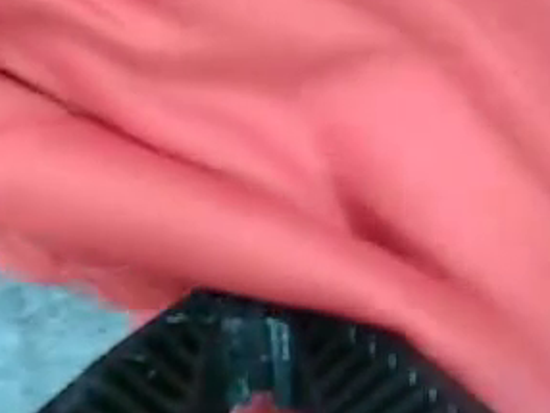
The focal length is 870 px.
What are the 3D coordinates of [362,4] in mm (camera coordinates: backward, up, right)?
(-123, 29, 12)

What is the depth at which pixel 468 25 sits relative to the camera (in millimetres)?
125

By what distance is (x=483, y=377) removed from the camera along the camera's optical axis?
132 mm

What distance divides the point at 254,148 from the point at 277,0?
0.022m

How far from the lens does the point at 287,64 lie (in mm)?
125

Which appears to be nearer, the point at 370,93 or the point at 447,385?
the point at 447,385

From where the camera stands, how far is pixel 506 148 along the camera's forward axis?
0.132 metres

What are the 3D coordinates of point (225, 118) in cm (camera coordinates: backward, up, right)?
(-12.8, 1.3, -0.7)

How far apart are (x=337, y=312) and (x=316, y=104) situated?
31 mm

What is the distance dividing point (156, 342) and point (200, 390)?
0.036ft

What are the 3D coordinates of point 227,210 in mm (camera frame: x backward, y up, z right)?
(-126, -1, -7)

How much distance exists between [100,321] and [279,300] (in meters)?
0.040

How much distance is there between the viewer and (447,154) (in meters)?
0.131

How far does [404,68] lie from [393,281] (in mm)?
31

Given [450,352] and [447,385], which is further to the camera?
[450,352]

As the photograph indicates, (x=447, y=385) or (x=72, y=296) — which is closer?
(x=447, y=385)

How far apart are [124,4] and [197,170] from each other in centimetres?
2.6

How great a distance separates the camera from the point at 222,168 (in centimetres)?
12.9

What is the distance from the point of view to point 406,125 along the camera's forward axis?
0.424ft

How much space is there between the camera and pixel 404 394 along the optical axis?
4.14 inches

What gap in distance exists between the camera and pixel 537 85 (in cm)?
12.9
